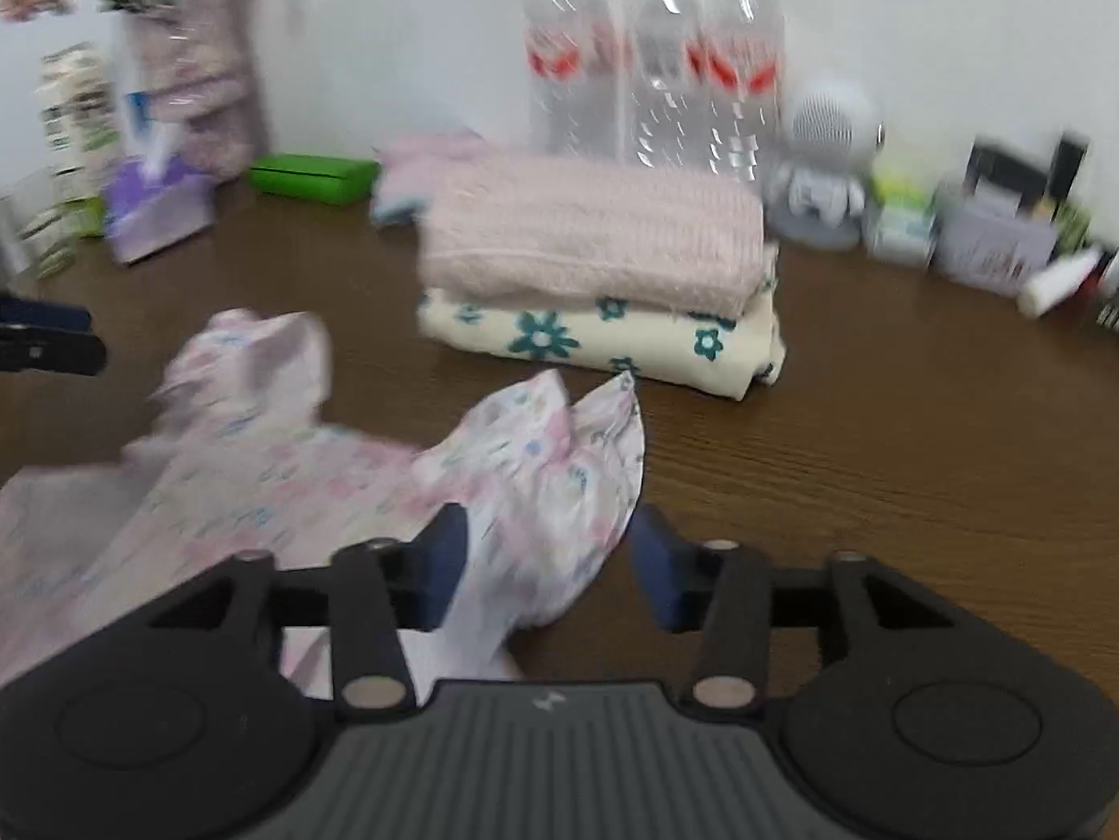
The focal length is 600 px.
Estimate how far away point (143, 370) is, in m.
0.34
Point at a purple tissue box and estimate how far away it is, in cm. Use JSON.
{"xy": [149, 219], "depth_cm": 45.8}
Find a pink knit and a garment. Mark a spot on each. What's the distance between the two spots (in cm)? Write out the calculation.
Pink knit: pixel (513, 223), depth ≈ 27.9 cm
Garment: pixel (696, 349), depth ≈ 28.0 cm
Gap in the image plane ≈ 10.6 cm
Depth gap = 28.0 − 27.9 = 0.1 cm
Distance = √(gap in the image plane² + depth gap²) = √(10.6² + 0.1²) = 10.6 cm
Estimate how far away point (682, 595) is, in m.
0.09
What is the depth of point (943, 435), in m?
0.27
